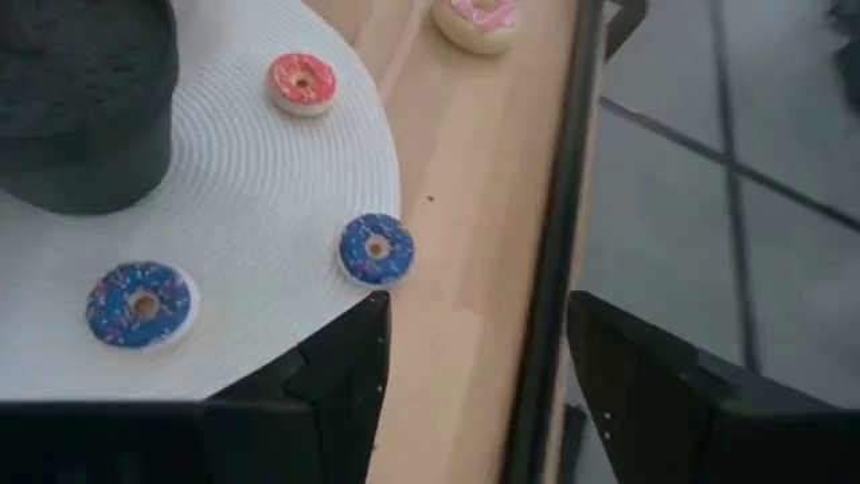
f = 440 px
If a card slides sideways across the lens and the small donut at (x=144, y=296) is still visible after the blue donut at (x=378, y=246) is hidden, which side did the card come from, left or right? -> right
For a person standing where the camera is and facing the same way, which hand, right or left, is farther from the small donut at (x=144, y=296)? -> right
